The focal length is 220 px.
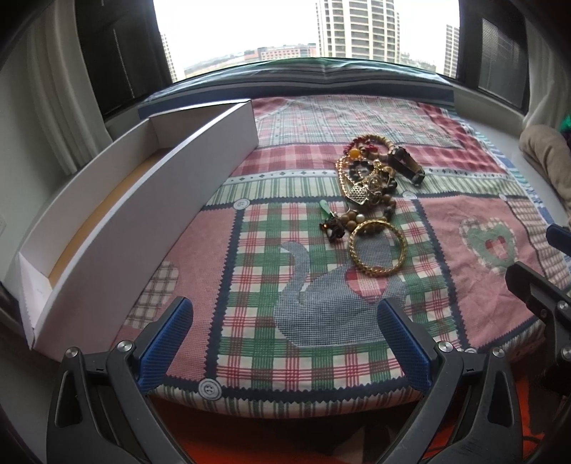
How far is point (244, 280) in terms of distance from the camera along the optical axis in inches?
8.82

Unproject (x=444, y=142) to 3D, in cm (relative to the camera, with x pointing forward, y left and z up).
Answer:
(38.4, -38.2, 22.3)

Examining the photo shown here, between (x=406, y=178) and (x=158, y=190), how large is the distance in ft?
1.183

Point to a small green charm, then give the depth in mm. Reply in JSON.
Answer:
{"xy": [327, 209], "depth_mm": 276}

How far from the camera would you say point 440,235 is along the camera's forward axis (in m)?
0.230

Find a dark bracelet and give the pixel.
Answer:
[407,164]

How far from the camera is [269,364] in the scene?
0.163 metres

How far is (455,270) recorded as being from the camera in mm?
196

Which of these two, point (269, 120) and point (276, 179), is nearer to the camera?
point (276, 179)

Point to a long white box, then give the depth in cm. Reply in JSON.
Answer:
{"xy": [150, 200], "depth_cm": 21.3}

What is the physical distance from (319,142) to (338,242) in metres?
0.244

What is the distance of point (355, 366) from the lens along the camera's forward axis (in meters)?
0.155

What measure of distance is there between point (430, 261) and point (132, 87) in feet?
3.884

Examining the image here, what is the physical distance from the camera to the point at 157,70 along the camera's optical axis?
0.595 m

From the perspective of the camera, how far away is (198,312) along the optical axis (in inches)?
7.99

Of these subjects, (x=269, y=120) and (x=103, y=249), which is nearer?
(x=103, y=249)

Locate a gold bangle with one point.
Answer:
(377, 252)

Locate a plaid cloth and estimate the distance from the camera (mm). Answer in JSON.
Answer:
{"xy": [286, 286], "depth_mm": 216}

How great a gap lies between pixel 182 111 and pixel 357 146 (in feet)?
1.246

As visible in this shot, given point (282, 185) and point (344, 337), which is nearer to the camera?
point (344, 337)

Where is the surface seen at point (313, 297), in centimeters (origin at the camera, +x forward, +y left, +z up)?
(20.4, -2.8, -5.8)

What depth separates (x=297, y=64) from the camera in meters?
0.541
